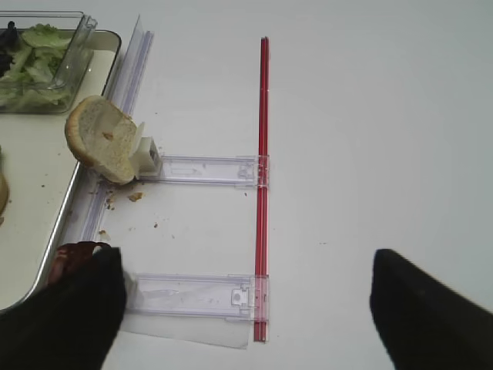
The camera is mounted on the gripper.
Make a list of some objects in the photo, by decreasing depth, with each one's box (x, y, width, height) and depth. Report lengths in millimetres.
green lettuce: [21, 24, 50, 25]; 476 mm
green lettuce: [7, 43, 25, 30]; 470 mm
clear plastic container: [0, 11, 97, 102]; 469 mm
green lettuce: [34, 48, 31, 27]; 467 mm
green lettuce: [25, 59, 28, 24]; 454 mm
green lettuce: [0, 69, 32, 13]; 440 mm
green lettuce: [0, 89, 19, 17]; 431 mm
green lettuce: [9, 88, 61, 23]; 427 mm
metal tray: [0, 31, 121, 281]; 395 mm
bread slice: [0, 173, 8, 41]; 377 mm
bread slice: [65, 96, 72, 89]; 360 mm
red rod: [254, 37, 16, 305]; 312 mm

